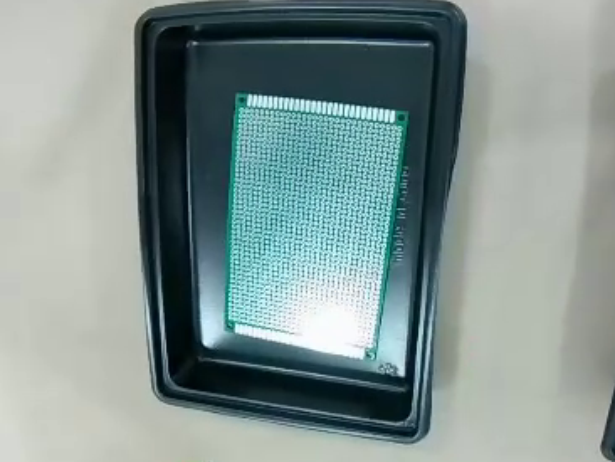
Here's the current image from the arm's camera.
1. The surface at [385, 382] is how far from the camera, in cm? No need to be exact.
About 29 centimeters.
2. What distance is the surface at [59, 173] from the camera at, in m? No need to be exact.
About 0.32 meters.
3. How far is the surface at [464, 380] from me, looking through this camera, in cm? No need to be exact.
About 28 centimeters.
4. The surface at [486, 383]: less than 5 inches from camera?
Nope.
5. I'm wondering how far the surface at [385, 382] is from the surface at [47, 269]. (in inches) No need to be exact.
About 8 inches.
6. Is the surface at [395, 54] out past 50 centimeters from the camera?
Nope.
